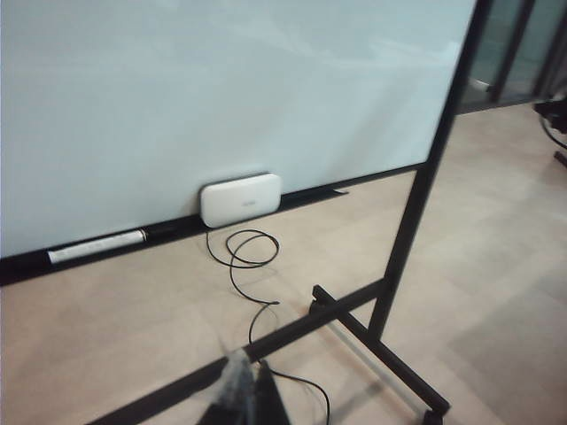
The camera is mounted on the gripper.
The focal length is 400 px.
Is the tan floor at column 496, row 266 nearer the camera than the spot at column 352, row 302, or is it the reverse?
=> The spot at column 352, row 302 is in front.
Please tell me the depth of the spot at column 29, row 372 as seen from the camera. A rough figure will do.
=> 107cm, roughly.
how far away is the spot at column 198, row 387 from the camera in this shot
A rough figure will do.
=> Depth: 75cm.
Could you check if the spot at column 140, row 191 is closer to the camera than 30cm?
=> No.
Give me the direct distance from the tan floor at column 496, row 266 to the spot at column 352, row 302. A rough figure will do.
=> Close to 109cm.
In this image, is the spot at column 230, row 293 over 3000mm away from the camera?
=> No.
